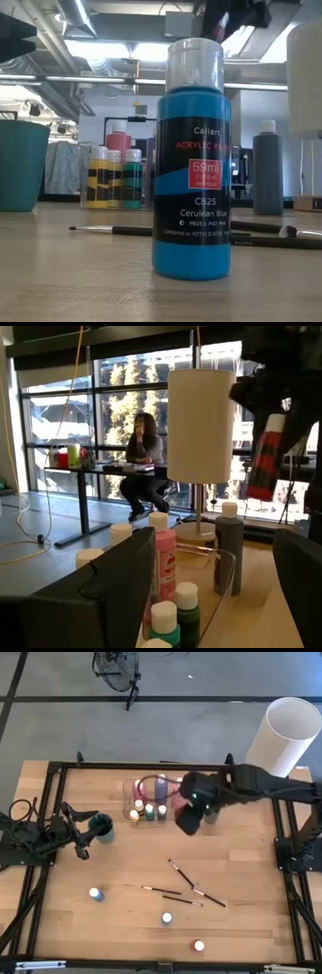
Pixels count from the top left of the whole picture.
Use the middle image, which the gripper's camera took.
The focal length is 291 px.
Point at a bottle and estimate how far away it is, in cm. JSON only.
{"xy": [266, 460], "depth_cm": 32.7}
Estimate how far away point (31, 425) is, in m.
4.468
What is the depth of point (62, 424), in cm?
420.0
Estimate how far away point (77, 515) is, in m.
3.680
